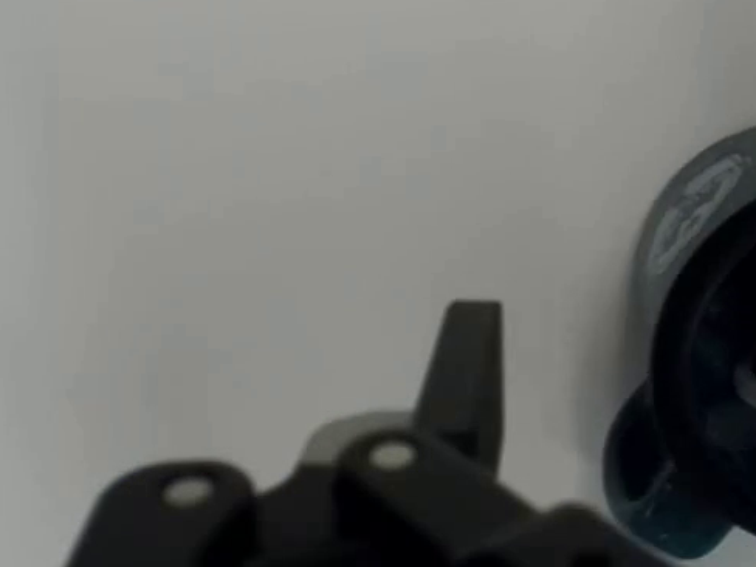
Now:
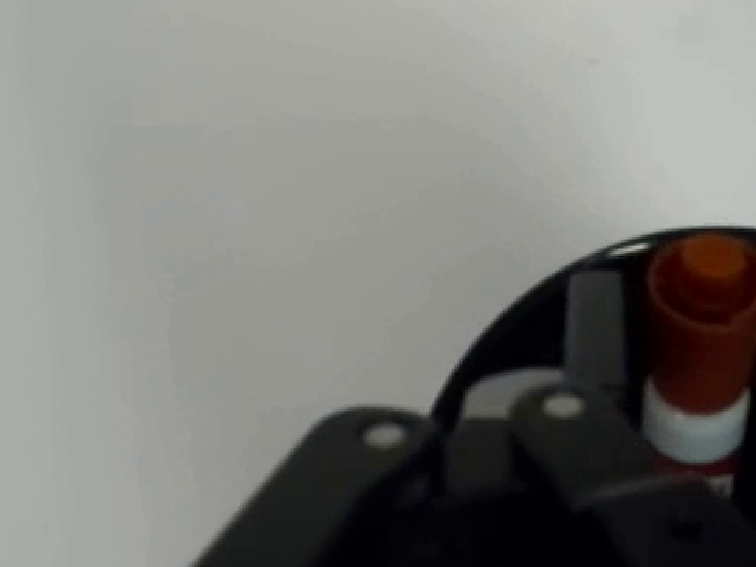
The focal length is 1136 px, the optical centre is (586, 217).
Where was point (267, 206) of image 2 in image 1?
[572, 16]
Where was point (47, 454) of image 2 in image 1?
[384, 150]
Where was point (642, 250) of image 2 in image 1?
out of view
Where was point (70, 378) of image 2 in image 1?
[409, 103]
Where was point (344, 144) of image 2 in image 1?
out of view
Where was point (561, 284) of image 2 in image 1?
out of view
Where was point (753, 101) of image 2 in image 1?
out of view
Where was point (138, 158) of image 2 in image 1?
out of view
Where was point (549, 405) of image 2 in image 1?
on the gripper
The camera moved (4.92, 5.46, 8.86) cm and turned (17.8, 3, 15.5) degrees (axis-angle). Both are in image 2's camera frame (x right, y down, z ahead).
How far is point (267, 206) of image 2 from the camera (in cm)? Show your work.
In image 1: (572, 16)
Lens distortion: small
With the camera's turn undone = (572, 16) rotated by (-17.8, -3, -15.5) degrees = (508, 387)
Disparity in x = 508 - 267 = 241 px
Pixels from centre = 508 - 586 = -78 px
Depth = (focal length * move right - pixels from centre * move ahead) / disparity = (1136 * 4.92 - (-78) * 8.86) / 241 = (5589.12 - (-691.08)) / 241 = 6280.2 / 241 = 26.1 cm
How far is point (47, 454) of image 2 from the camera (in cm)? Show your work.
In image 1: (384, 150)
Lens distortion: small
With the camera's turn undone = (384, 150) rotated by (-17.8, -3, -15.5) degrees = (351, 575)
Disparity in x = 351 - 47 = 304 px
Pixels from centre = 351 - 586 = -235 px
Depth = (focal length * move right - pixels from centre * move ahead) / disparity = (1136 * 4.92 - (-235) * 8.86) / 304 = (5589.12 - (-2082.1)) / 304 = 7671.22 / 304 = 25.2 cm
